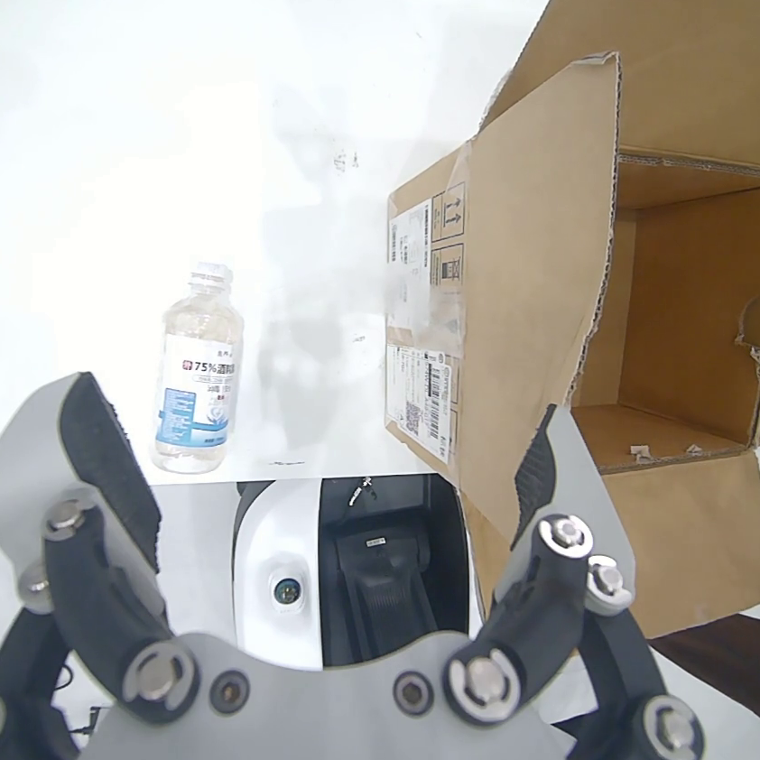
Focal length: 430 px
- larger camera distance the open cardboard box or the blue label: the open cardboard box
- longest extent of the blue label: 9 cm
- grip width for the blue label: 6 cm
